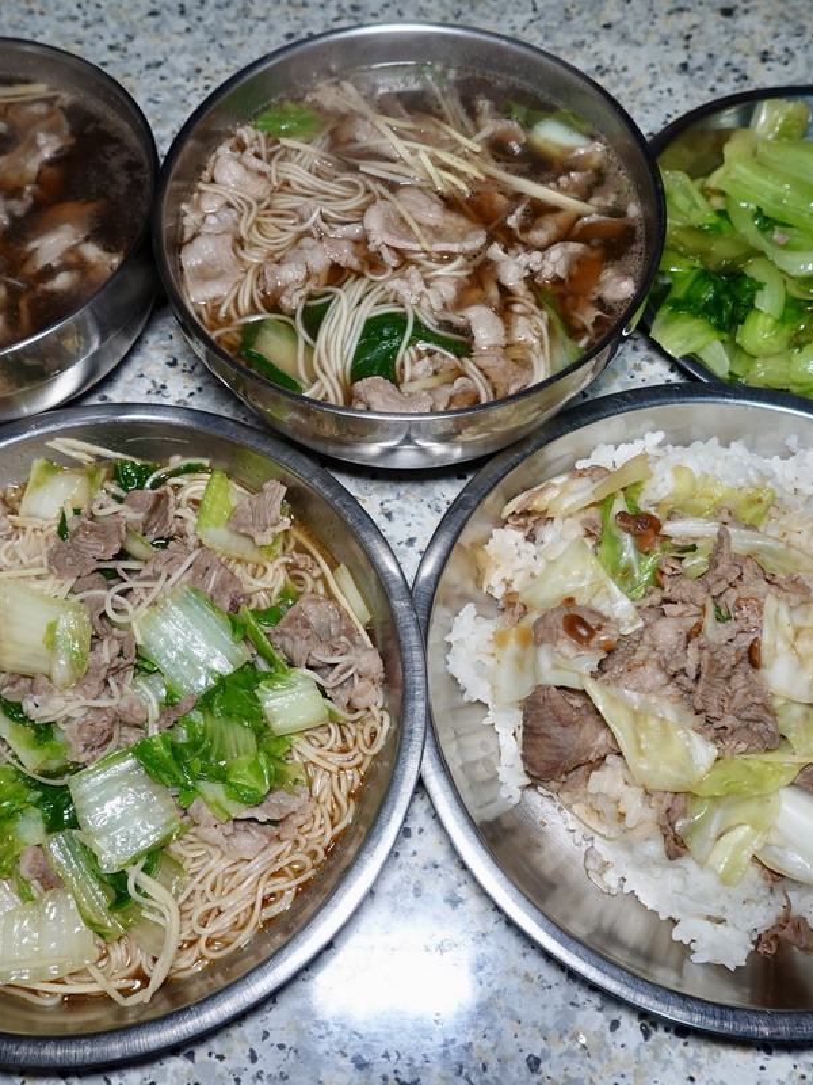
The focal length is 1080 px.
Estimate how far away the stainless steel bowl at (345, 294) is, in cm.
42.1
